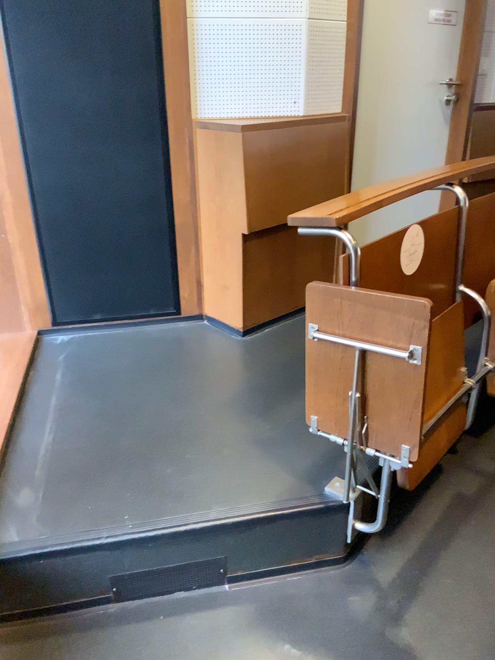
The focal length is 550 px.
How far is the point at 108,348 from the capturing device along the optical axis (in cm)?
237

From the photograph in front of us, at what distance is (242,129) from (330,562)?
5.13ft

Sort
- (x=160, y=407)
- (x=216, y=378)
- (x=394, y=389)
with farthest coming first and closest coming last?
(x=216, y=378), (x=160, y=407), (x=394, y=389)

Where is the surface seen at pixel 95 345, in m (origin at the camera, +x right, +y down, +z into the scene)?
(-0.65, 0.10, 2.39)

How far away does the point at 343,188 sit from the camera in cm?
263

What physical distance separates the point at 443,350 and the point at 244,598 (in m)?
0.89

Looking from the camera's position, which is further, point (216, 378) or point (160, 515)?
point (216, 378)

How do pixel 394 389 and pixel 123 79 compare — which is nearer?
pixel 394 389

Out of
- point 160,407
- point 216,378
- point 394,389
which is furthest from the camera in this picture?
point 216,378

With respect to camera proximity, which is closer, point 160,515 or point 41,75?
point 160,515

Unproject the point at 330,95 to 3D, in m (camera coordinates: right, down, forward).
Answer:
(0.37, -1.00, 2.42)

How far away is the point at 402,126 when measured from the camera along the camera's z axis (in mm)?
2883

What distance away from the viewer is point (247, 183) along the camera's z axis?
7.17 ft

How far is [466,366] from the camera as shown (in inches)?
65.8

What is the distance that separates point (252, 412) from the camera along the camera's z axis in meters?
1.91

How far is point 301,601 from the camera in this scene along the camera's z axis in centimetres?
149

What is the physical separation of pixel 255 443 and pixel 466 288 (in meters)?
0.84

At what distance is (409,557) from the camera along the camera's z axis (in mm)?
1615

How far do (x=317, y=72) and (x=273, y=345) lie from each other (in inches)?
46.6

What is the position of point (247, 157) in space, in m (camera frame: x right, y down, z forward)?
(0.00, -0.64, 2.15)

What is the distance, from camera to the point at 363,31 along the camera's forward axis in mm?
2537

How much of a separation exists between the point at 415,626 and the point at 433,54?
104 inches

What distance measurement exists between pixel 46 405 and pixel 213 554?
2.77 feet
